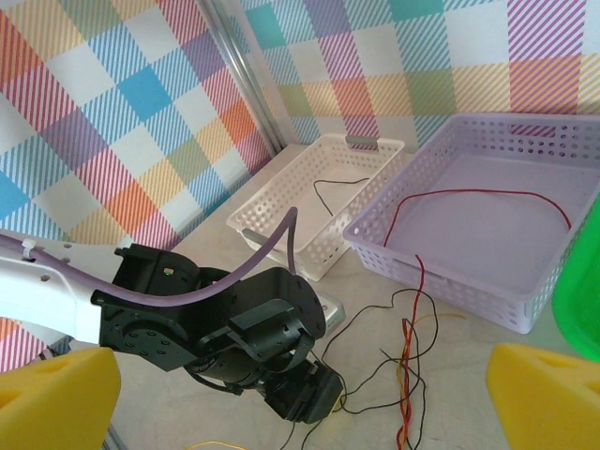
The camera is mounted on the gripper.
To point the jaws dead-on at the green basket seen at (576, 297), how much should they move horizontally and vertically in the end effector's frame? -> Right 25.2 centimetres / down 13.2 centimetres.
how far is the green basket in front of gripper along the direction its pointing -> ~20.2 centimetres.
